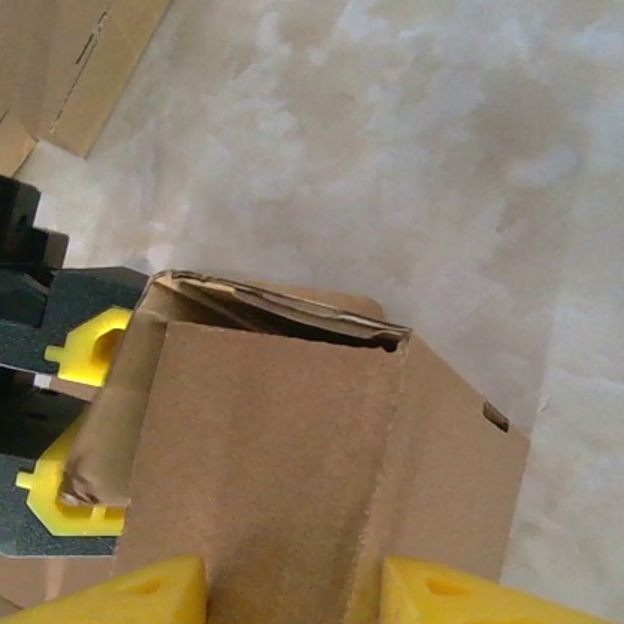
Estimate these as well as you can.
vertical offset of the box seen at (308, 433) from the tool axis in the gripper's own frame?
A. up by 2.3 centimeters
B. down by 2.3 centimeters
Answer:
A
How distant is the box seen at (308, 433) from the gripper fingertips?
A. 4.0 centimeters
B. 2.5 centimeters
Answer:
B
